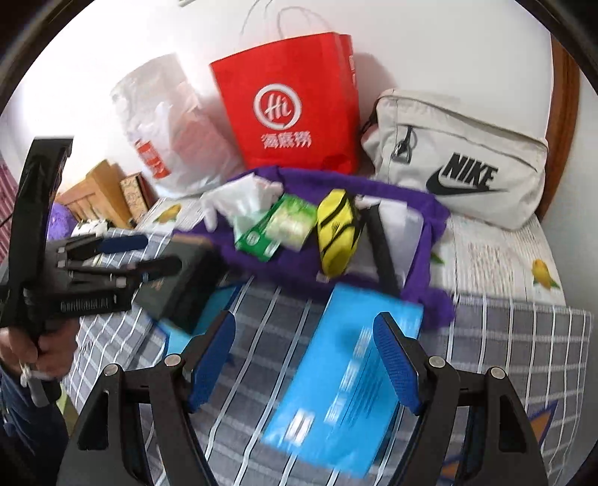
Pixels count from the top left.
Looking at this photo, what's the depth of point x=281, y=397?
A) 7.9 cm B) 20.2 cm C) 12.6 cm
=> B
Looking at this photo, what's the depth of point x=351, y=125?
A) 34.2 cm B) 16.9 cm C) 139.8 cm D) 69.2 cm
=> A
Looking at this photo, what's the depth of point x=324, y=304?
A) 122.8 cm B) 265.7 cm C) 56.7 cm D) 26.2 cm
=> D
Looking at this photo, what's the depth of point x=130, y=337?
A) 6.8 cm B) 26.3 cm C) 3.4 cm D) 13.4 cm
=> B
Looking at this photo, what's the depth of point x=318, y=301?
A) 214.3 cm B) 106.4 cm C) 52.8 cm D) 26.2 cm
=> D
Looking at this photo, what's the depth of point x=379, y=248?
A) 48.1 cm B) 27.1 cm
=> B
